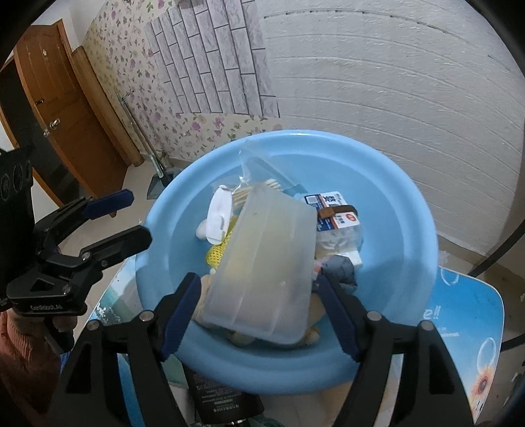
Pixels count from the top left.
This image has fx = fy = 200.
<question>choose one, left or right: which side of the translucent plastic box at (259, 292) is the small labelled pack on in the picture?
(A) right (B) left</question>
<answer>A</answer>
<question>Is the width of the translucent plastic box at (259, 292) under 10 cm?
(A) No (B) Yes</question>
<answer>B</answer>
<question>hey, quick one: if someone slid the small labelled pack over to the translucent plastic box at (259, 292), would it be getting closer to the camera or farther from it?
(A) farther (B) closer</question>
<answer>B</answer>
